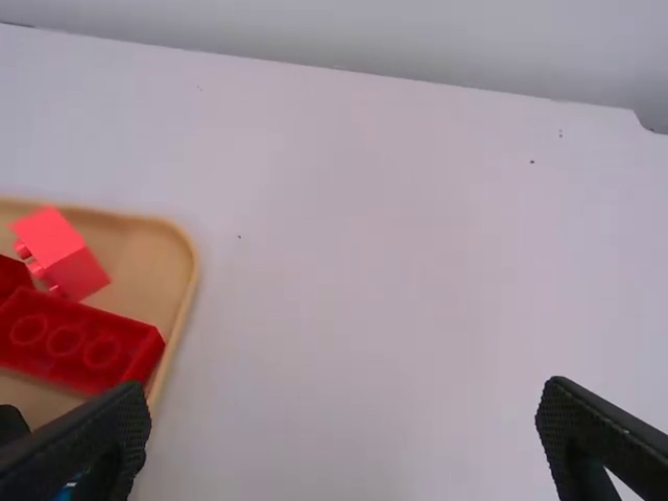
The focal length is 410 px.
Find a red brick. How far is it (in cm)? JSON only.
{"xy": [78, 335], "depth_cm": 16.6}
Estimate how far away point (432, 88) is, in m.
0.344
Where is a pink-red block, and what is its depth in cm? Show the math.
Location: (66, 256)
Edges: (28, 215), (86, 296)
Size in the image = √((86 − 28)² + (296 − 215)²) = 100 px
True size ≈ 4.6 cm
Depth = focal length × true size ÷ size in the image = 410 × 4.6 ÷ 100 = 18.9 cm
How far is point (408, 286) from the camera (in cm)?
22.7
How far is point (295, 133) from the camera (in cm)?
29.3
